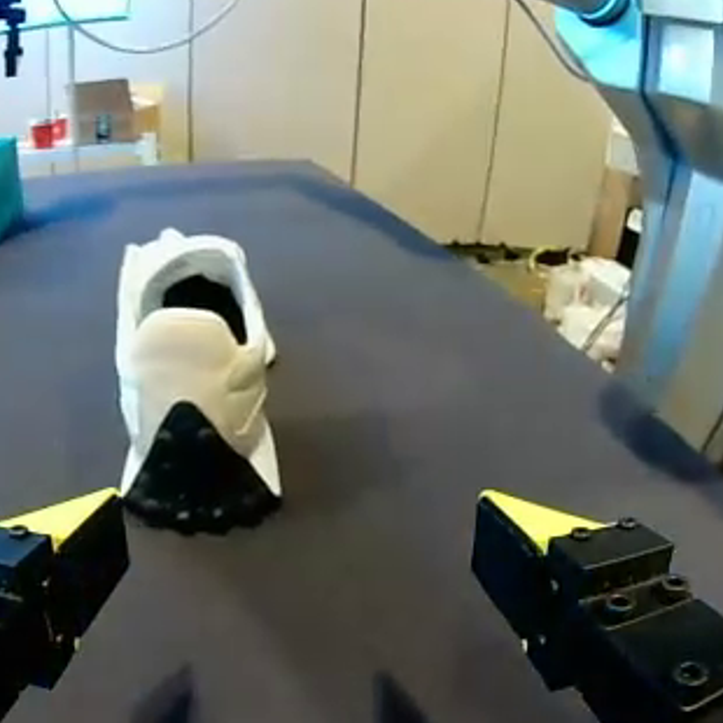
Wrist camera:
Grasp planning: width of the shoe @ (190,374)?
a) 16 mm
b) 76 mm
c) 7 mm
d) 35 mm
b)
